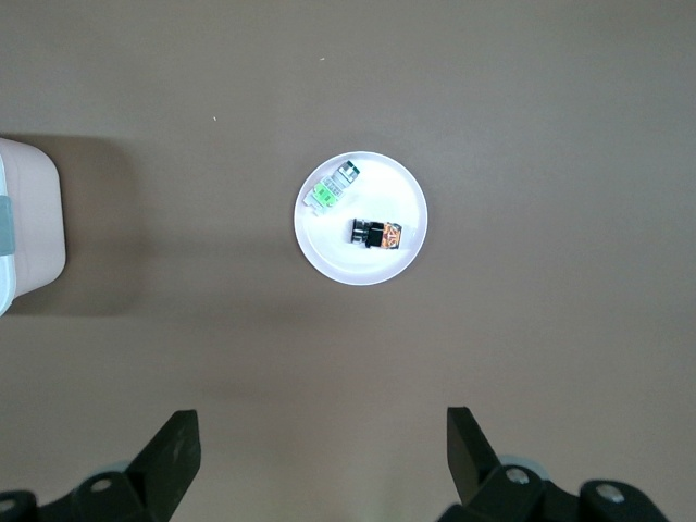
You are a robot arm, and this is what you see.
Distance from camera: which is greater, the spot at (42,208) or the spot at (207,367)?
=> Looks like the spot at (207,367).
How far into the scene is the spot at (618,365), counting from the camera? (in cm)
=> The depth is 63.3 centimetres.
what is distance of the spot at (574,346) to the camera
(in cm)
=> 62.7 centimetres or so.
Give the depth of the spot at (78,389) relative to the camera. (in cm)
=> I'd estimate 63.8 centimetres.
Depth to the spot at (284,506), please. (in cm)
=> Around 67.1 centimetres.
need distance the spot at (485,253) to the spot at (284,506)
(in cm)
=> Around 50.8 centimetres, point to point.
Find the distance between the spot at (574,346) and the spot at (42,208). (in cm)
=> 76.4 centimetres or so.
